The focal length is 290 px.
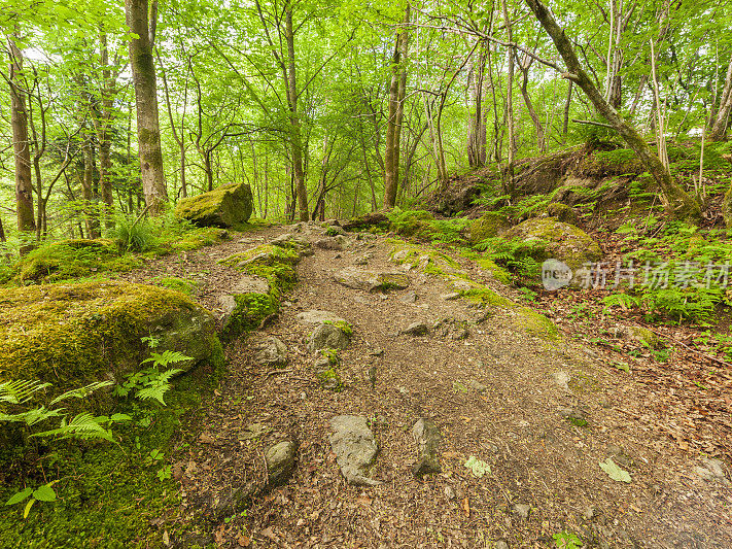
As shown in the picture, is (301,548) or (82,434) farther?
(301,548)

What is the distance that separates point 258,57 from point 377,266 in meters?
10.9

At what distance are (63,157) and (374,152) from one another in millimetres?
15459

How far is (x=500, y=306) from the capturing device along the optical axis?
16.8 ft

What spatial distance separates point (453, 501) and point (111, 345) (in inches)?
109

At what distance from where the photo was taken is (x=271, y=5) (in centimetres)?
1234

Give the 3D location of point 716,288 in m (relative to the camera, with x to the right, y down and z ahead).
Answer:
(5.38, 0.23, 4.57)

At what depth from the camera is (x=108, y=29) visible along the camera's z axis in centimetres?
541

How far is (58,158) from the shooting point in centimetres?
1135

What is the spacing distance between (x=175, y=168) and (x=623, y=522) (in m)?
21.4

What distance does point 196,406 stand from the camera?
232cm

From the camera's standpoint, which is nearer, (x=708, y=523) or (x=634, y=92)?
(x=708, y=523)

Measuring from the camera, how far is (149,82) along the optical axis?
6316 mm

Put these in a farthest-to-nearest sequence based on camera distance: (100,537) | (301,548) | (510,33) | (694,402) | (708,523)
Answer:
1. (510,33)
2. (694,402)
3. (708,523)
4. (301,548)
5. (100,537)

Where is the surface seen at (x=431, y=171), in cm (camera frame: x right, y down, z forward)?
(582, -919, 2576)

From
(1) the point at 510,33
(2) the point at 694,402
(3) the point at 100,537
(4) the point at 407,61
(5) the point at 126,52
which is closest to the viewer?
(3) the point at 100,537

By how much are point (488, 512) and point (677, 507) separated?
1520 mm

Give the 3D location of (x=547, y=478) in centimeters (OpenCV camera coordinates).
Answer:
(148, 167, 238)

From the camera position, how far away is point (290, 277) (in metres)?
5.10

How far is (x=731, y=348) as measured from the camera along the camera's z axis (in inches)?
154

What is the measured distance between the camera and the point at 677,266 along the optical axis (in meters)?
4.98

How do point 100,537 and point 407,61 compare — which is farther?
point 407,61

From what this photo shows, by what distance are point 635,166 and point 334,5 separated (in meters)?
12.6
